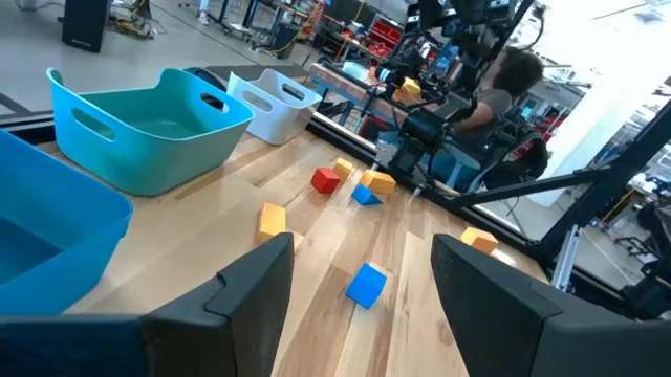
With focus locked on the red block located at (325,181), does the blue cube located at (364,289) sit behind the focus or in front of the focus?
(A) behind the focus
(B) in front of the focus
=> (B)
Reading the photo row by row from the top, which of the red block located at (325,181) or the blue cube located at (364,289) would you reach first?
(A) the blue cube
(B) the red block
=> (B)
